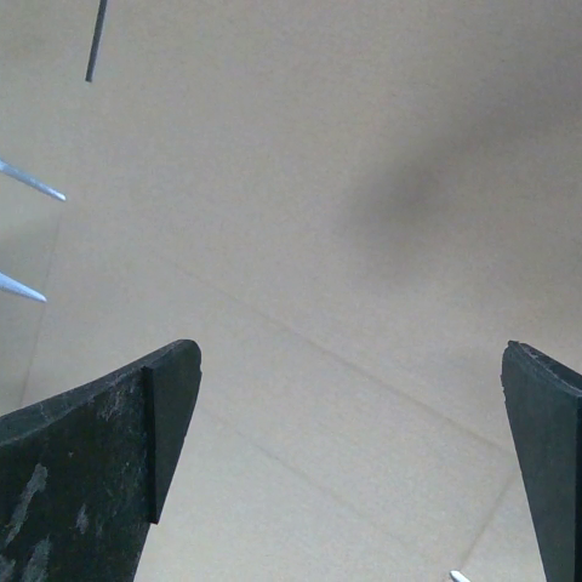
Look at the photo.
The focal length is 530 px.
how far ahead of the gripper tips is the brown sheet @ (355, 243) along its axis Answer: 0.070 m
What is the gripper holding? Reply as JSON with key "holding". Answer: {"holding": null}
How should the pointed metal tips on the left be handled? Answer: Grip the object away from its pointed tips and avoid pressing on them.
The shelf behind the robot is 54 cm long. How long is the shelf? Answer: 54 cm
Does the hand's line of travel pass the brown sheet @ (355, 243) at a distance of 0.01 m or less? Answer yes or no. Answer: no
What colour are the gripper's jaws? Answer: Black
